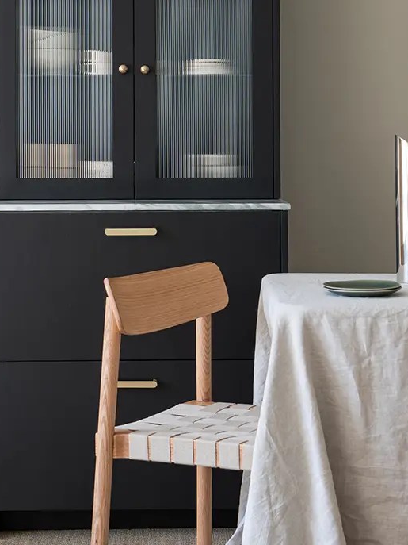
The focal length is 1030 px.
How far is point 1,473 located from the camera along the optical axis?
2828 millimetres

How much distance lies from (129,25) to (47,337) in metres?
0.87

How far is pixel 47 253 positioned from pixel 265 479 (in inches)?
42.1

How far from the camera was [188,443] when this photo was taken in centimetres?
200

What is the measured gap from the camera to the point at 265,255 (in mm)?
2752

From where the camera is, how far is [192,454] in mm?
1996

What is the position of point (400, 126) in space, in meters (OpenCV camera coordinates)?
(0.62, -0.46, 3.18)

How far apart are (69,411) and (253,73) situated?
1.04 meters

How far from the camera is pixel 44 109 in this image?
2833 mm

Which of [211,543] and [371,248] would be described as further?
[371,248]

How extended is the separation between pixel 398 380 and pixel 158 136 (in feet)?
3.80

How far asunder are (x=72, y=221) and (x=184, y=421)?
792 mm

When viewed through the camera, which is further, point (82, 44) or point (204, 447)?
point (82, 44)

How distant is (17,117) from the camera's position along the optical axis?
2.83 meters

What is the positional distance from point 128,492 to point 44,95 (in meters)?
1.10

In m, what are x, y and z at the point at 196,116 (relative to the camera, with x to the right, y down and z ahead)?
(-0.02, -0.43, 2.83)

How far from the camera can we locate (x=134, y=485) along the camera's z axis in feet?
9.26

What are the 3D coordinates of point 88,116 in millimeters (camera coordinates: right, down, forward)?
(-319, -431, 2837)

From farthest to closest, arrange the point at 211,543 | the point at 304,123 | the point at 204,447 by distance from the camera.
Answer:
the point at 304,123 → the point at 211,543 → the point at 204,447

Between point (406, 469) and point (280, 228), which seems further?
point (280, 228)

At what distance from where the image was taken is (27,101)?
2832 millimetres

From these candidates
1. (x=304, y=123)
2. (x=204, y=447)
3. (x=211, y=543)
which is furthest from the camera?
(x=304, y=123)

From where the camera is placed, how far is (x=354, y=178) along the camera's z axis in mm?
3199
